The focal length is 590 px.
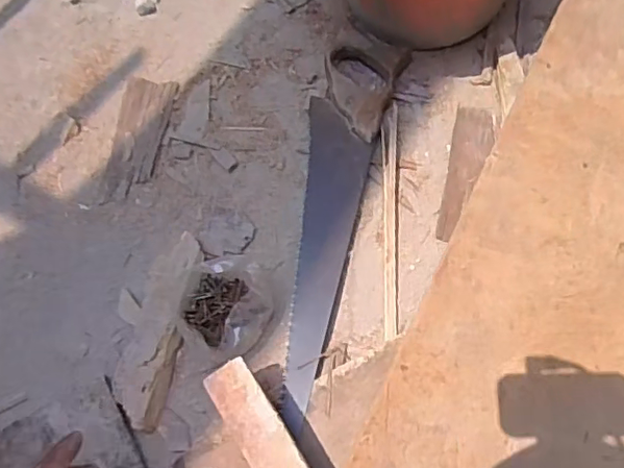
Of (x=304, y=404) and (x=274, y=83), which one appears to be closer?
(x=304, y=404)

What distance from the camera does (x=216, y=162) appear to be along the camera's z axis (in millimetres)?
638

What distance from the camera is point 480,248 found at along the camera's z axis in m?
0.504

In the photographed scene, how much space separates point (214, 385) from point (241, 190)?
8.81 inches

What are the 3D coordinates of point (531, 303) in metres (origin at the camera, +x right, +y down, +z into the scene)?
(0.186, 0.059, 0.486)

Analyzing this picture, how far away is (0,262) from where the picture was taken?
24.11 inches

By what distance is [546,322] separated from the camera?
0.480 meters

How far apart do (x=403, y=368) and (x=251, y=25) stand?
17.90 inches

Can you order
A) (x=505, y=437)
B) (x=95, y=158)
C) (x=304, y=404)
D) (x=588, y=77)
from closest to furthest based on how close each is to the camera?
1. (x=505, y=437)
2. (x=304, y=404)
3. (x=588, y=77)
4. (x=95, y=158)

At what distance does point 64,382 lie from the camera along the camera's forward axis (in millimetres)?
560

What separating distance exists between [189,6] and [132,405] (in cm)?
47.0

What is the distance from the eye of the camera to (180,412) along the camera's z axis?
54.7 centimetres

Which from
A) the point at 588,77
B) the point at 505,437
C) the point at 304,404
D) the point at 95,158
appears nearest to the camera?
the point at 505,437

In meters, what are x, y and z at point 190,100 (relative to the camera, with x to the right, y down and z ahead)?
(-0.135, -0.149, 0.671)

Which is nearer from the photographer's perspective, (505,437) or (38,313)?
(505,437)

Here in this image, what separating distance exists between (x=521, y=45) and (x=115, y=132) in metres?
0.462

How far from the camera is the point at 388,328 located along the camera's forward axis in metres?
0.549

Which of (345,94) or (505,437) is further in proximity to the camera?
(345,94)

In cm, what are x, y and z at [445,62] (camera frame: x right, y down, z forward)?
(15.4, -19.7, 67.2)

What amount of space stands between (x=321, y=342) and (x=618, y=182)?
31.1 centimetres

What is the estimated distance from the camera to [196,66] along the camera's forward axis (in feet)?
2.281

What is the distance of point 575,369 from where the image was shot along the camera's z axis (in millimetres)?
466

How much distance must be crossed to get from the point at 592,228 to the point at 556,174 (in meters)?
0.059
